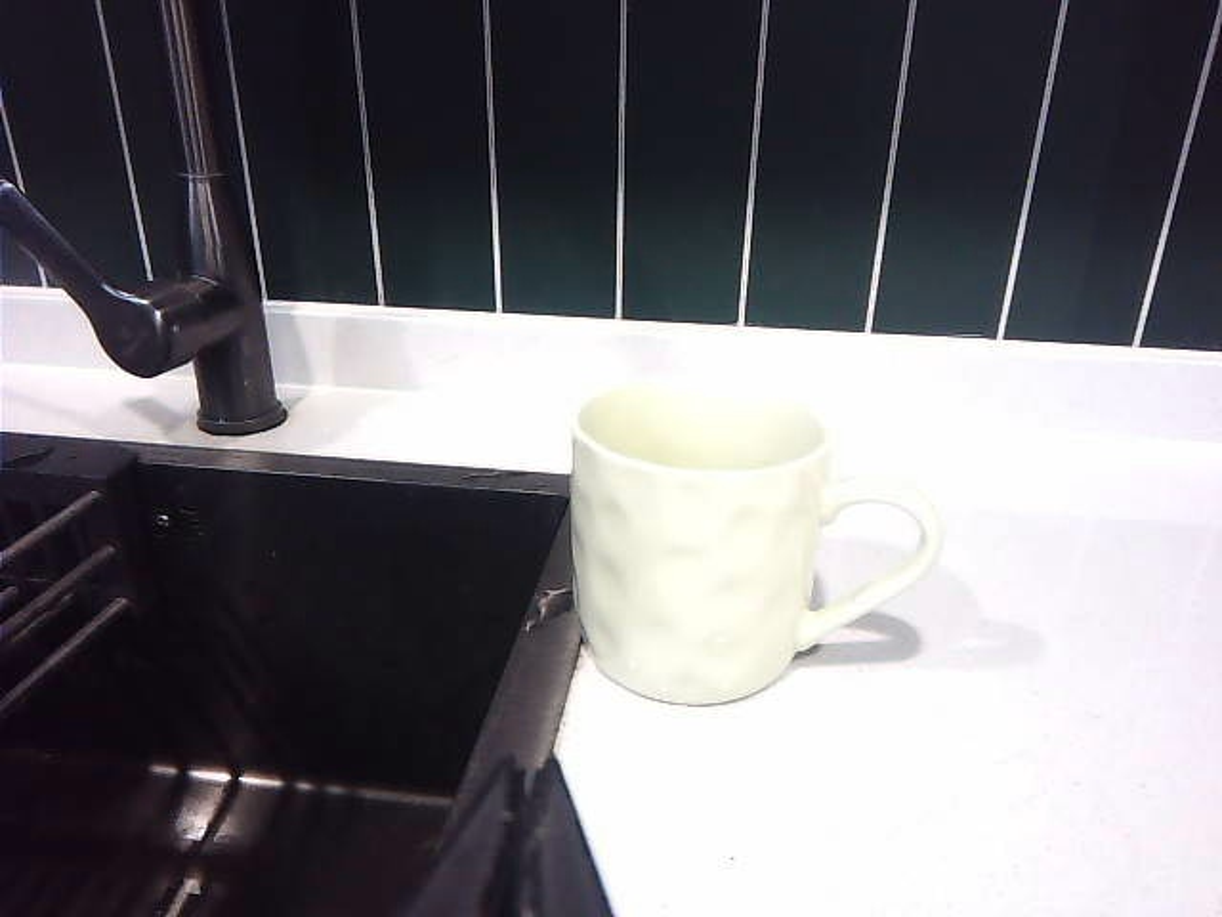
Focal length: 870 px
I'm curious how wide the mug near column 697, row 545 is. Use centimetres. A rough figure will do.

12cm

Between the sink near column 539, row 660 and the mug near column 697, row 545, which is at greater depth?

The sink

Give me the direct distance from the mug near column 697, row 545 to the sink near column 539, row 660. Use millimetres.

85mm

